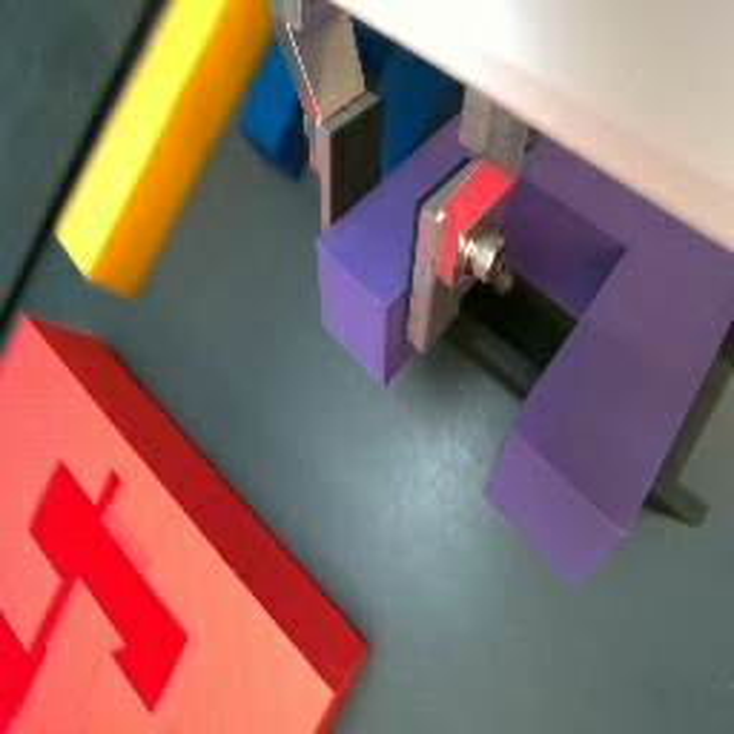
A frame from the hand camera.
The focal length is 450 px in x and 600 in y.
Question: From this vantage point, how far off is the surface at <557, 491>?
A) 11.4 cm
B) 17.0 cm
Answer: A

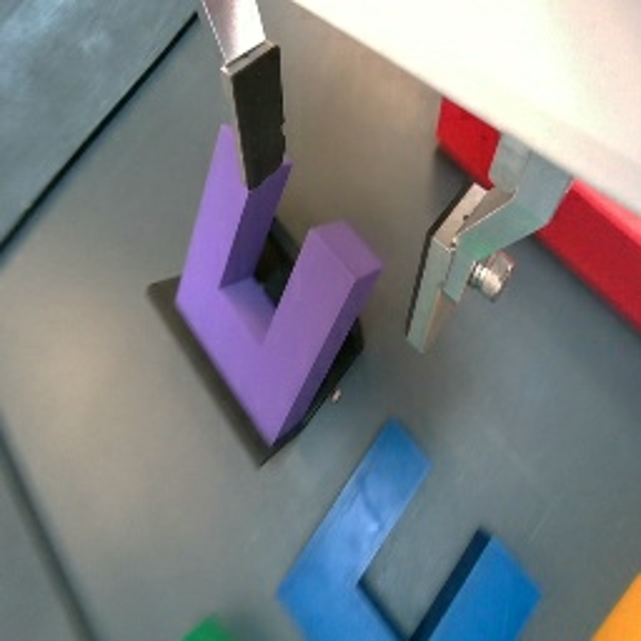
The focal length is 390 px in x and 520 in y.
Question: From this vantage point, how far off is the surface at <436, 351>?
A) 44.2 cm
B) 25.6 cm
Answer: B

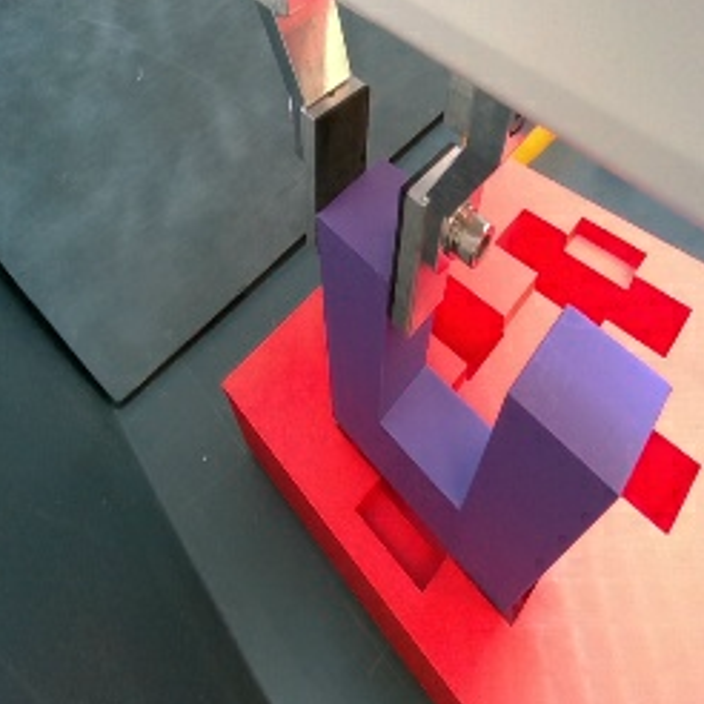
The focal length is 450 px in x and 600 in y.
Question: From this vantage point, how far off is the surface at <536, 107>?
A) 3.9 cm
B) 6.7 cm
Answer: B

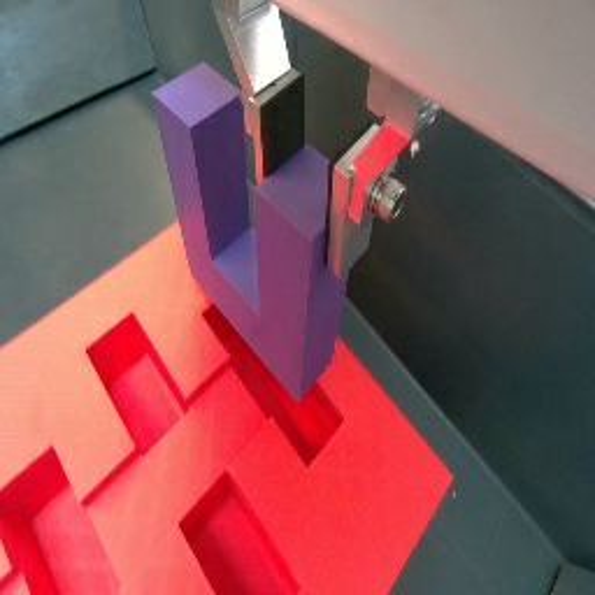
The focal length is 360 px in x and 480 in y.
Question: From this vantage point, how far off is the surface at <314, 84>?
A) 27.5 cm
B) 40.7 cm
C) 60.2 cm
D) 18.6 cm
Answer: A

